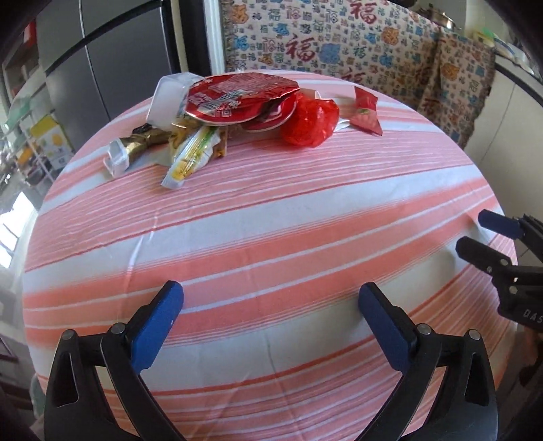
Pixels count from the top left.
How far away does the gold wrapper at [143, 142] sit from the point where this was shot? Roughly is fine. 7 inches
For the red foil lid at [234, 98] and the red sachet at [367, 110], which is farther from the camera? the red sachet
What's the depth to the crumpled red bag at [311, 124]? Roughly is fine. 5 inches
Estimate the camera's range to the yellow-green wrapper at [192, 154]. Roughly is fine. 5 inches
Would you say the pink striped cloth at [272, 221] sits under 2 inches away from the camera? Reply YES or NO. NO
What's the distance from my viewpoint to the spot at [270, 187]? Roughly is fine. 6 inches
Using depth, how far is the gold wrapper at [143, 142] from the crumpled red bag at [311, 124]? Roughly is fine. 6 inches
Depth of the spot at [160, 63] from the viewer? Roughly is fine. 21 inches
